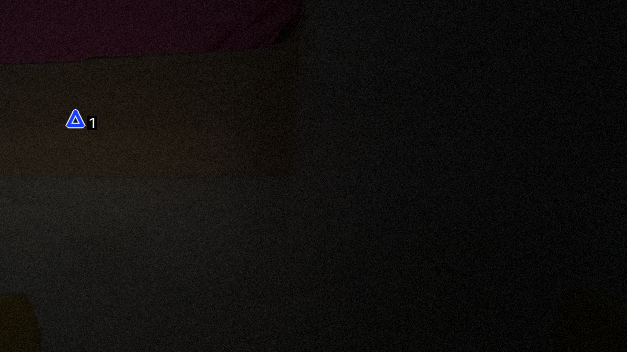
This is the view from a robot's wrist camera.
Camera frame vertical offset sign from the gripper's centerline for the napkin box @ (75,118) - up
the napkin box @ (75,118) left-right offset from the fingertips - left by 5.7 cm
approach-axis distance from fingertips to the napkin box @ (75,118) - 5.4 cm
